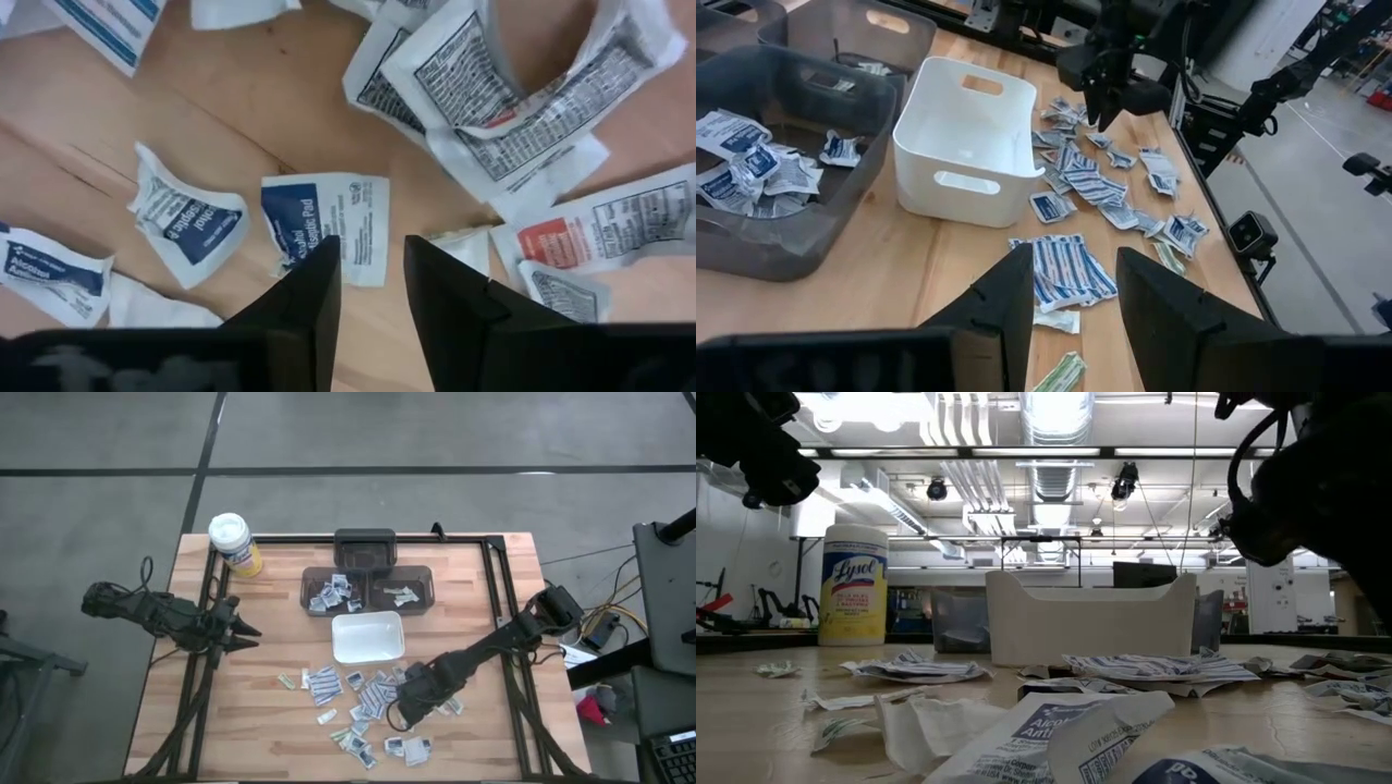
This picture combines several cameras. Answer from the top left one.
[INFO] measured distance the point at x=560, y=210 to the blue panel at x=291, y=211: 8 cm
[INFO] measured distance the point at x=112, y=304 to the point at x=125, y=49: 12 cm
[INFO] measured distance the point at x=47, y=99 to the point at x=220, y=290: 9 cm
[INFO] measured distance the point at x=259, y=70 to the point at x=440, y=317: 8 cm
